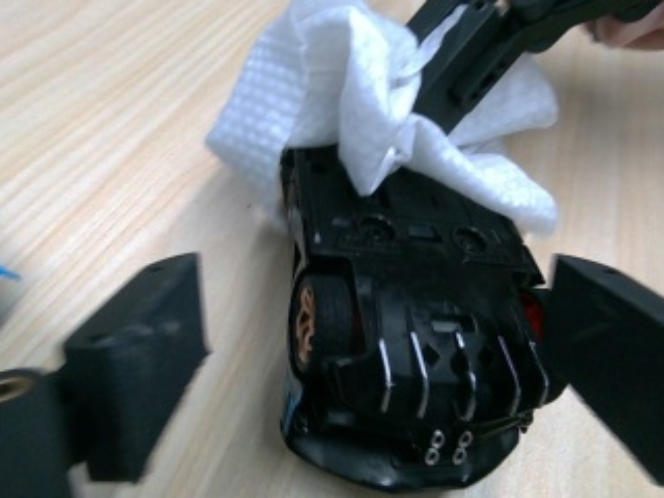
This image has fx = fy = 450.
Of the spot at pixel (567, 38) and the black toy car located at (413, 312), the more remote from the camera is the spot at pixel (567, 38).
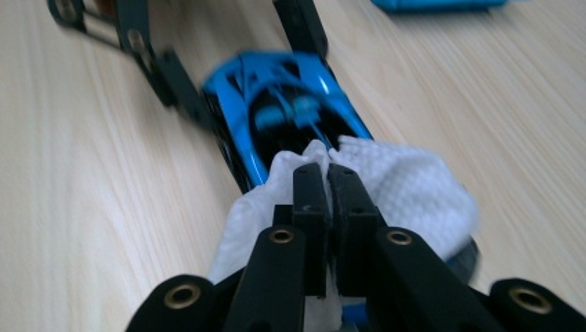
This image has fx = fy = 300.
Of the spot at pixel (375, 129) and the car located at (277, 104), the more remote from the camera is the spot at pixel (375, 129).
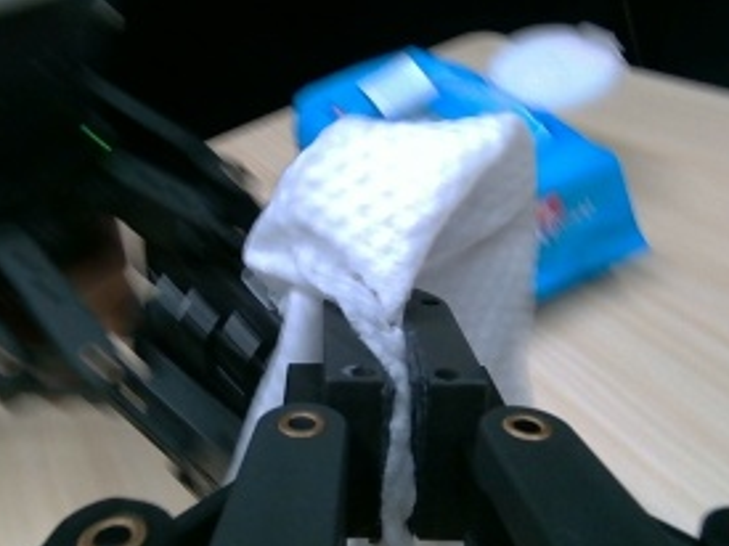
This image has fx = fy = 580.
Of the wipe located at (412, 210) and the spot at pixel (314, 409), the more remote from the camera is the wipe located at (412, 210).
